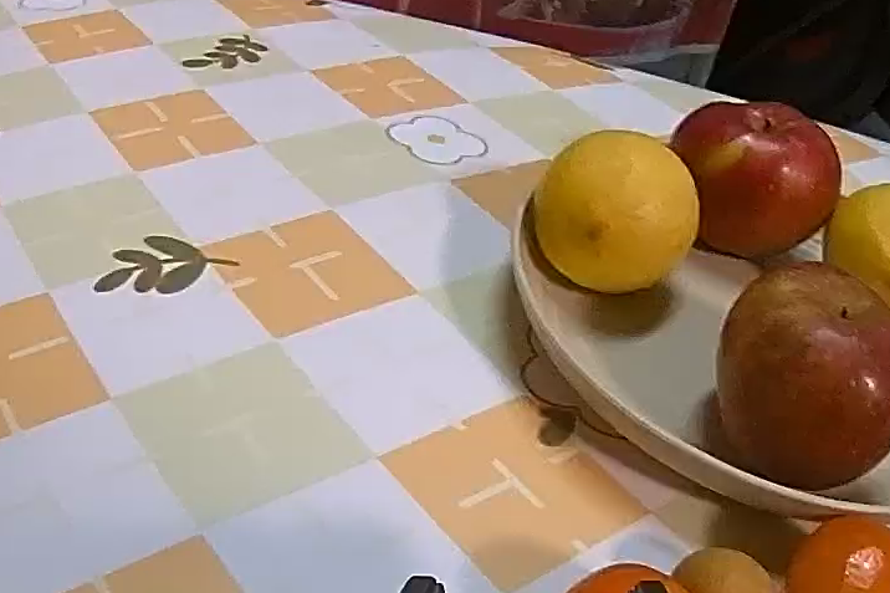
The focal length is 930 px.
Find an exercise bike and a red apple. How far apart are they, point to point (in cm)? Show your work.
Exercise bike: pixel (830, 31), depth: about 130.1 cm
Red apple: pixel (816, 363), depth: about 24.6 cm
Offset in the image plane: about 65.3 cm
Depth offset = 130.1 - 24.6 = 105.5 cm
Total distance = sqrt(offset in the image plane^2 + depth offset^2) = sqrt(65.3^2 + 105.5^2) = 124.1 cm
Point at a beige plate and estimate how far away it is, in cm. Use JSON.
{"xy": [637, 357], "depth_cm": 30.8}
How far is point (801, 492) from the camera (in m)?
0.244
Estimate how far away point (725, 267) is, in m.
0.359
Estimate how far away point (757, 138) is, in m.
0.332
